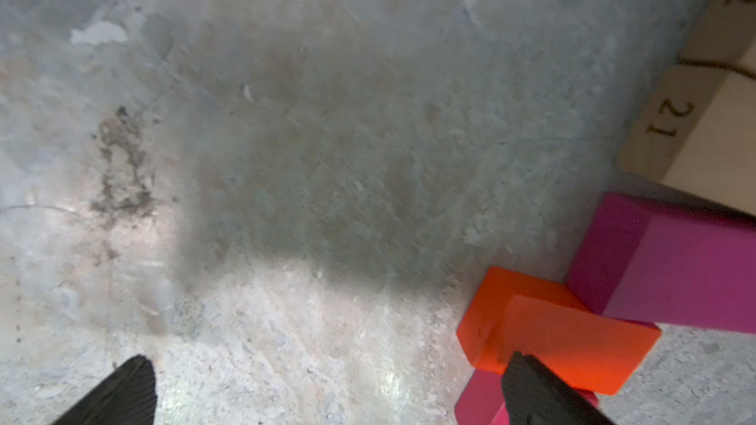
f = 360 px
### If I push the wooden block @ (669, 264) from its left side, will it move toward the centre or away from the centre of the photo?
away from the centre

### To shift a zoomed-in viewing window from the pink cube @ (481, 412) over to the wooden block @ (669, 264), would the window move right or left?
right

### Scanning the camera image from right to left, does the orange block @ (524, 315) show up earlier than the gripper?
yes

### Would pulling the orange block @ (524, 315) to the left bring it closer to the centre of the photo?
yes

